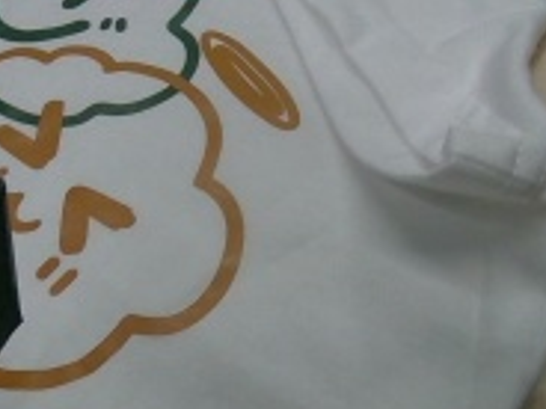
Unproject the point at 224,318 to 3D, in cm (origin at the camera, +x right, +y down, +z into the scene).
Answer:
(-1.0, 2.3, 13.4)

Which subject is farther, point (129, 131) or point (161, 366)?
point (129, 131)

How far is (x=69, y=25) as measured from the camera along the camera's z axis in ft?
0.629

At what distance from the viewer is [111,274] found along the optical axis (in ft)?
0.465

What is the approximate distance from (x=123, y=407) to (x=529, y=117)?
10.2 cm

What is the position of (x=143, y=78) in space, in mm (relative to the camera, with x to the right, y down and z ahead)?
(-36, -35, 176)

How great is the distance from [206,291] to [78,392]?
1.26 inches

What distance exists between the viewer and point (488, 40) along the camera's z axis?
16.8 cm

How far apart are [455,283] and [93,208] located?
0.083m

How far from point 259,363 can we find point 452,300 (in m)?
0.041

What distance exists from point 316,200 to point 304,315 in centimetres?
2.9

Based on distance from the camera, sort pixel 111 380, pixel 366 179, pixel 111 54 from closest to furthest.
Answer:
pixel 111 380
pixel 366 179
pixel 111 54

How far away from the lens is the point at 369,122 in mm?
160

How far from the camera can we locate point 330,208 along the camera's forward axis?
148mm

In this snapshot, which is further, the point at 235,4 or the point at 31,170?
the point at 235,4

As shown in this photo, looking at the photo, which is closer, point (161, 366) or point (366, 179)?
point (161, 366)

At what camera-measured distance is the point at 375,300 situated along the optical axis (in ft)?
0.442

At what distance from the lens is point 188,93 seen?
17.1 cm

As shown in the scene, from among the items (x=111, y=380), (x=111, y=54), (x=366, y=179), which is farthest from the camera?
(x=111, y=54)

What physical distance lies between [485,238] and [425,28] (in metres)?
0.067

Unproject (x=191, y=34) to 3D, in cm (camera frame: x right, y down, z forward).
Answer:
(-2.4, -5.0, 18.5)

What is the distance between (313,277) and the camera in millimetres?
139

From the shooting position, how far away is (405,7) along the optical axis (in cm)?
18.1
